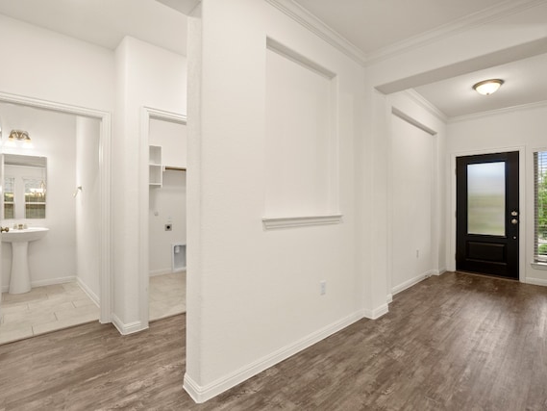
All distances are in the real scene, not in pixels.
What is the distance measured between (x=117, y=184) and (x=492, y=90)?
15.5 ft

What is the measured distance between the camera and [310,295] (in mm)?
2607

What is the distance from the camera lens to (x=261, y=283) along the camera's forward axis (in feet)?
7.20

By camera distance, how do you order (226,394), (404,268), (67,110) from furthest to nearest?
(404,268) > (67,110) > (226,394)

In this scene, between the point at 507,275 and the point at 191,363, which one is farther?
the point at 507,275

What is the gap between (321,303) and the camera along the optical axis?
2.71m

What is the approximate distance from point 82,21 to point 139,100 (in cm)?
77

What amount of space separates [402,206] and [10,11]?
15.6 feet

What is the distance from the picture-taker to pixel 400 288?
4.14 metres

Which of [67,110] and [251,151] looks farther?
[67,110]

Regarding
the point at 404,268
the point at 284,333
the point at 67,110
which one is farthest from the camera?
the point at 404,268

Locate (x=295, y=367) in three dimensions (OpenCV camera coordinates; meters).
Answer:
(0.17, 1.23, 2.23)

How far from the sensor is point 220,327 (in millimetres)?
1953

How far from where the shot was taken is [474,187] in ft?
17.0

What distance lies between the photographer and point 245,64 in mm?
2090

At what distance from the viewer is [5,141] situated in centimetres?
441

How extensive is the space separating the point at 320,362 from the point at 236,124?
6.26 feet

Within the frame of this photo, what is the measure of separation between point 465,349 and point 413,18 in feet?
9.52

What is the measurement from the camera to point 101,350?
2535 mm

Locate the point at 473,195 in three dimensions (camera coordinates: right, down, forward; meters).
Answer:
(3.64, -0.17, 5.19)

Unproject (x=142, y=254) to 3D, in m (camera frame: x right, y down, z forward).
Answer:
(-1.31, 0.49, 3.01)

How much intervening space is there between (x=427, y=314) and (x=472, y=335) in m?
0.55

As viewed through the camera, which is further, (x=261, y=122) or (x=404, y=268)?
(x=404, y=268)
